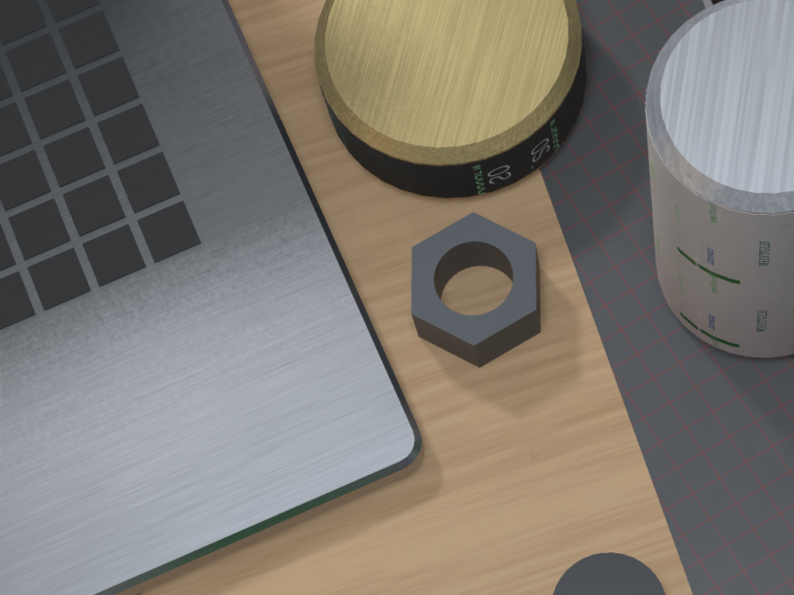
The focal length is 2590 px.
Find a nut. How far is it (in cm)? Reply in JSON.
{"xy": [458, 256], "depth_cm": 80.9}
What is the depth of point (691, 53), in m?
0.70
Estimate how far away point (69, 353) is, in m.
0.81
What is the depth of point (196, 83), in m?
0.84
